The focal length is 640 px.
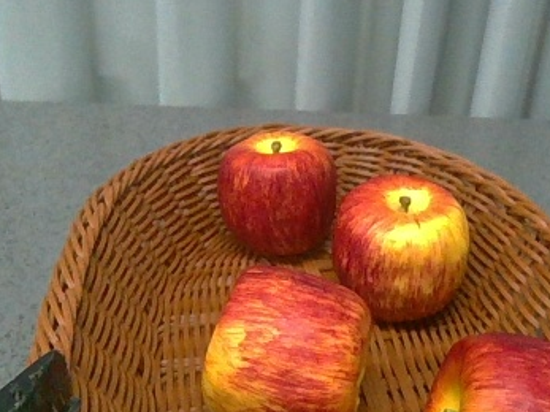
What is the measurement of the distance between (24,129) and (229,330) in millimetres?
450

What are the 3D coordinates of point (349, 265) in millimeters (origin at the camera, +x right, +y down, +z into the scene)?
(37, 30, 314)

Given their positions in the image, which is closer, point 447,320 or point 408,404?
point 408,404

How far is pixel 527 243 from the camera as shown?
12.73 inches

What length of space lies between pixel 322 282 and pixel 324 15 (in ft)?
1.418

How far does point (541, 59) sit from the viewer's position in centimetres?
66.1

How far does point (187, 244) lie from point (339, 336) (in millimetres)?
176

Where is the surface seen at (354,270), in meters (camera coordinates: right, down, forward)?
(0.039, 0.032, 0.311)

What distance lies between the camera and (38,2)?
61.8 cm

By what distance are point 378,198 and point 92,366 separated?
0.516 feet

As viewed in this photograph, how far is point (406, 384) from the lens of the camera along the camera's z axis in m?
0.294

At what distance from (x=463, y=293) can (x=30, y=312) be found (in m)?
0.239

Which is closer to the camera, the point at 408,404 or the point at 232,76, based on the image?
the point at 408,404

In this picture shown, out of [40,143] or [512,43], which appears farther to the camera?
[512,43]

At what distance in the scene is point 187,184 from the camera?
396 mm

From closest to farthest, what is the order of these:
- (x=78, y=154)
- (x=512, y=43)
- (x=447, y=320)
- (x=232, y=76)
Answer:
1. (x=447, y=320)
2. (x=78, y=154)
3. (x=512, y=43)
4. (x=232, y=76)

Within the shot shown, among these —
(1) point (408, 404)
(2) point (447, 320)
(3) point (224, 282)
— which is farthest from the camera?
(3) point (224, 282)

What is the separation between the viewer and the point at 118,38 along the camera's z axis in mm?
680

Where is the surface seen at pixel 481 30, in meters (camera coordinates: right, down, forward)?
(0.208, -0.176, 0.644)

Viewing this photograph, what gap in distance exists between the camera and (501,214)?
1.133 feet

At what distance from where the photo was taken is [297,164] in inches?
13.69

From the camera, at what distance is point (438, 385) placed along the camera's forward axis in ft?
0.730
